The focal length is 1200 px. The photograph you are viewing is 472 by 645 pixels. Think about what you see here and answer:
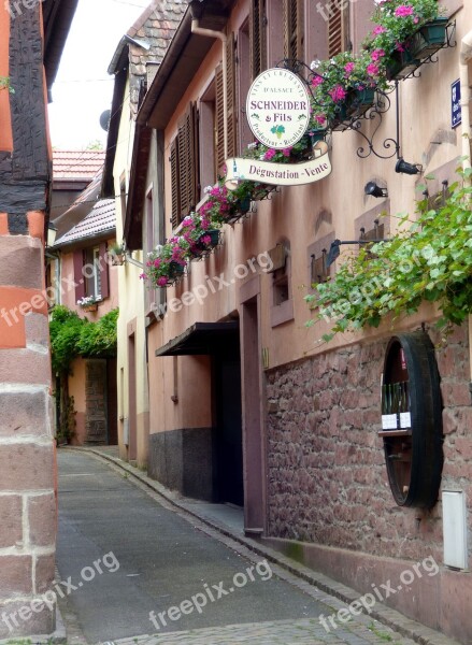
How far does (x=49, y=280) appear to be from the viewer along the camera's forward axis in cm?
3269

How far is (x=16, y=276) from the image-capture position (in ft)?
25.8

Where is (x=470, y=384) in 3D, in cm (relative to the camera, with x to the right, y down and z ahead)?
(138, 36, 705)

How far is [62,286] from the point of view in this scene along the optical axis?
3142 cm

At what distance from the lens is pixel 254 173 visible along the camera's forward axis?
939 centimetres

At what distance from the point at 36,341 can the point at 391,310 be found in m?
2.38

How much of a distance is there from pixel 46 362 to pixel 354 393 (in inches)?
107

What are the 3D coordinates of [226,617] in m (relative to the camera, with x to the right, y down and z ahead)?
(-0.07, 2.19, 8.89)

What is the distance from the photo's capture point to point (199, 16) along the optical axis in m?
14.2

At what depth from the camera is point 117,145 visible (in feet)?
80.2

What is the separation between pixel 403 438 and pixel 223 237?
22.5ft

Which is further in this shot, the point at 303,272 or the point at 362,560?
the point at 303,272

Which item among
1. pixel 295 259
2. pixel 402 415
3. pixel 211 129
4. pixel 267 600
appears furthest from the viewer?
pixel 211 129

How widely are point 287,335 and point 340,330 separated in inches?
126

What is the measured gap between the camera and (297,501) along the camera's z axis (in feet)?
37.2

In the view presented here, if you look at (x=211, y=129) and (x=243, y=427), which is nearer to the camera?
(x=243, y=427)

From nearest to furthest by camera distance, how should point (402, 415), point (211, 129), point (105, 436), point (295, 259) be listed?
point (402, 415) < point (295, 259) < point (211, 129) < point (105, 436)

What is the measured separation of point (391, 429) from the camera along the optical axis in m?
8.27

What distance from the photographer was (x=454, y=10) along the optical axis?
739 centimetres

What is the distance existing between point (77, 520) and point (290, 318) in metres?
5.16

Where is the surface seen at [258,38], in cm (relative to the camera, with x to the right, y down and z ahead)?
(24, -302, 1270)

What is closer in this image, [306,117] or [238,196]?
[306,117]

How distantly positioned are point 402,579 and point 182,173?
9.94m
